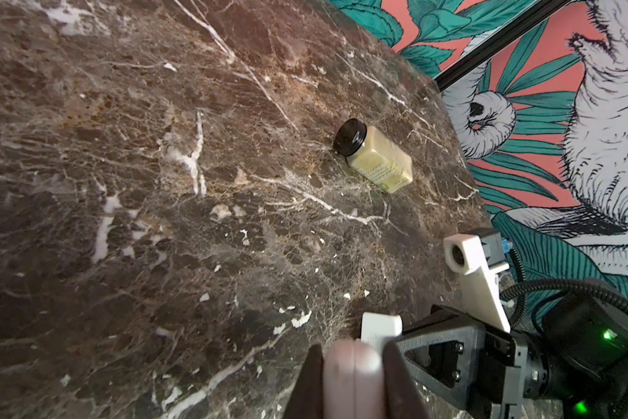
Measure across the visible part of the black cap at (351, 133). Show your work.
Actual size ≈ 4.2 cm
Edges: (341, 154), (358, 120)
Size in pixels = √((358 - 341)² + (154 - 120)²) = 38 px
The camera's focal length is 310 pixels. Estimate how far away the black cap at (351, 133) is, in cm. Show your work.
Distance = focal length × actual size / size in pixels = 310 × 4.2 / 38 = 34.3 cm
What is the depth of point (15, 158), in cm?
16.4
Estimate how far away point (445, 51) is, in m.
0.779
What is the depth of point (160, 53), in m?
0.252
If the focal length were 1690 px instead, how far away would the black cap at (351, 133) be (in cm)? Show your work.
Distance = focal length × actual size / size in pixels = 1690 × 4.2 / 38 = 186.8 cm
